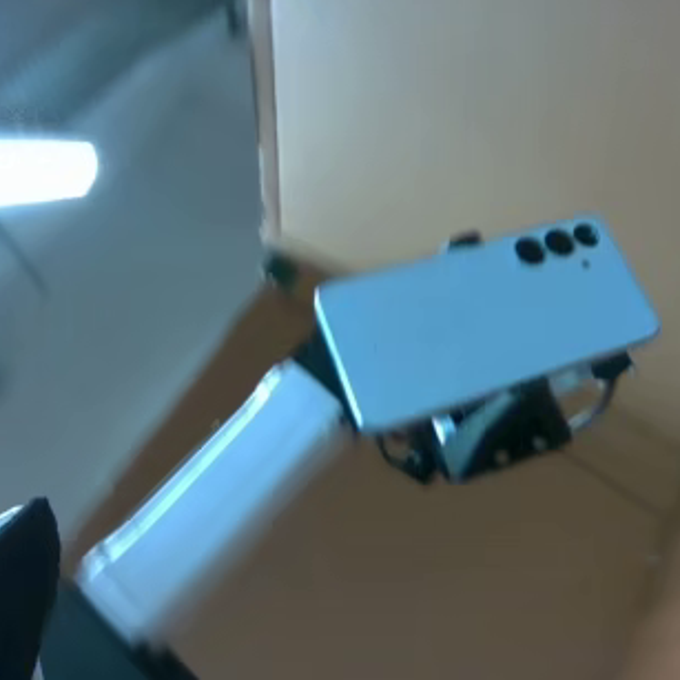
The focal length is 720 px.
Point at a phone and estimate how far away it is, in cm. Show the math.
Pixel: (455, 324)
Endpoints: (463, 246), (511, 384)
Size in the image = sqrt((511 - 463)**2 + (384 - 246)**2) = 146 px
Physical size ~ 6.8 cm
Distance from the camera = focal length * physical size / size in the image = 720 * 6.8 / 146 = 33.5 cm
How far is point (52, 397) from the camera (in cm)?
271.6
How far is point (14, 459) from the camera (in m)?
2.580
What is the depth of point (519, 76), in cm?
75.0
